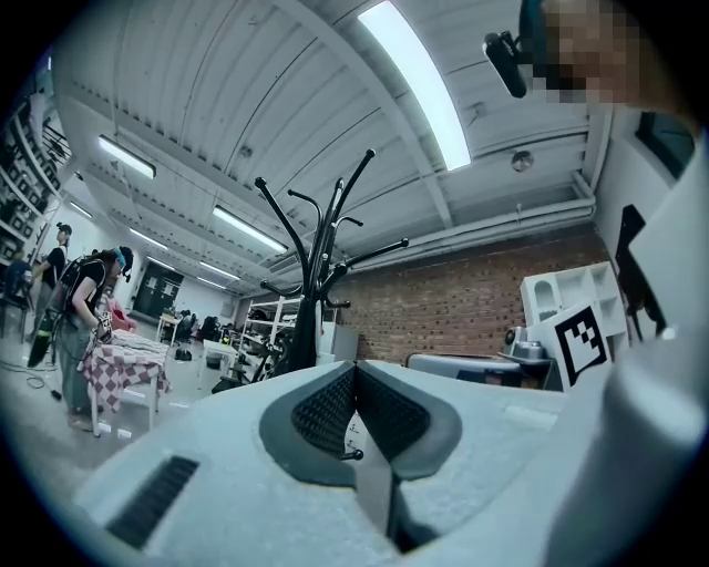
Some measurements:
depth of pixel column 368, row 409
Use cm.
About 9.4 cm.
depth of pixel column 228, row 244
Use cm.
About 323.8 cm.
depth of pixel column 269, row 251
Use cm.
About 339.1 cm.
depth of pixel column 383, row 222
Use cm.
About 228.3 cm.
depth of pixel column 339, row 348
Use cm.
About 206.8 cm.
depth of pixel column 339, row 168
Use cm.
About 158.9 cm.
